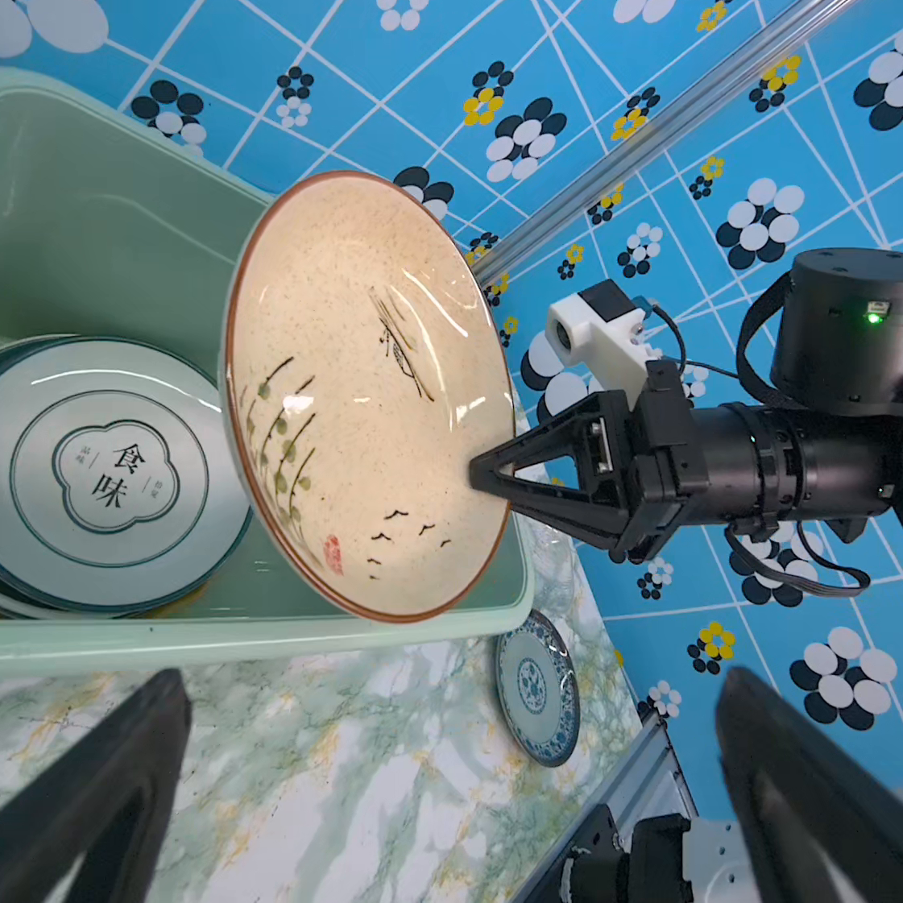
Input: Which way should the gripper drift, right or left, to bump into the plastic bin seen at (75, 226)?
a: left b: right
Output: a
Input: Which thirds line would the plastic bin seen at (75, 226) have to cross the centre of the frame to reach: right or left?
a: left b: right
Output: b
